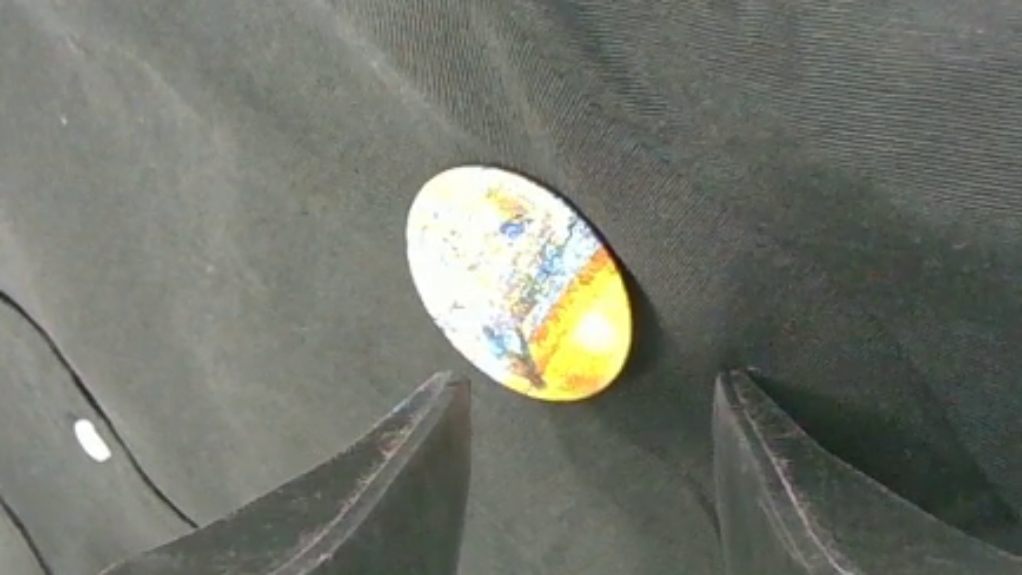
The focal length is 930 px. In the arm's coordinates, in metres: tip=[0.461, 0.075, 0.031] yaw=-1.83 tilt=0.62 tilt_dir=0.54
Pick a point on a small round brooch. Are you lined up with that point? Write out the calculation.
Small round brooch: pixel (521, 283)
Spot straight below the gripper: (609, 373)
Gap right in the image ~ -0.017 m
Gap up in the image ~ 0.013 m
Image right, in the arm's axes = (cos(yaw), sin(yaw)) = (cos(-1.83), sin(-1.83)) = (-0.256, -0.967)
Image up, in the arm's axes = (-sin(yaw), cos(yaw)) = (0.967, -0.256)
Move = gap right * image right + gap up * image up = -0.017 * (-0.256, -0.967) + 0.013 * (0.967, -0.256) = (0.017, 0.013) m
Goal = tip + move = (0.461, 0.075) + (0.017, 0.013) = (0.478, 0.088) m
Distance to move = sqrt(0.017**2 + 0.013**2) = 0.021 m
Lined up (within 0.02 m)? 0.021 >= 0.02, so no
